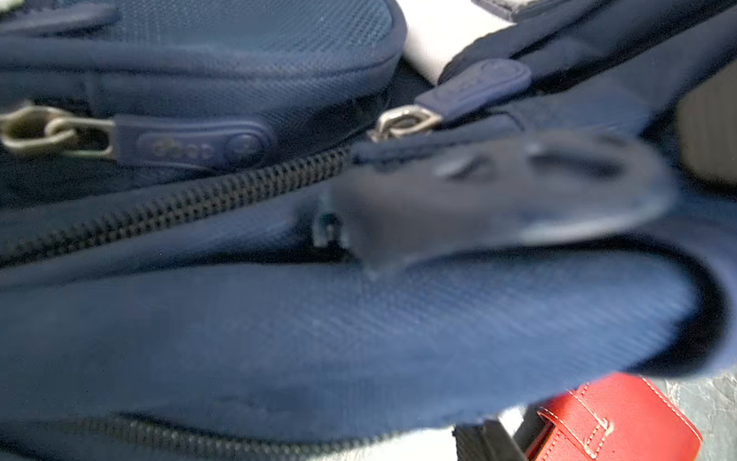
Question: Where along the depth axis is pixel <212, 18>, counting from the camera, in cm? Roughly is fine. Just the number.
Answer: 8

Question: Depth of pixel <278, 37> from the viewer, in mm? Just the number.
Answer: 74

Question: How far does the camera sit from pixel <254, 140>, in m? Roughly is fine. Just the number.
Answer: 0.08

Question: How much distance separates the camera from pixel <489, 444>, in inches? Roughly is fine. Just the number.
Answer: 3

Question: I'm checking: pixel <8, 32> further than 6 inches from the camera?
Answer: no

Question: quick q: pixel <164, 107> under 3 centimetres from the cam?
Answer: no

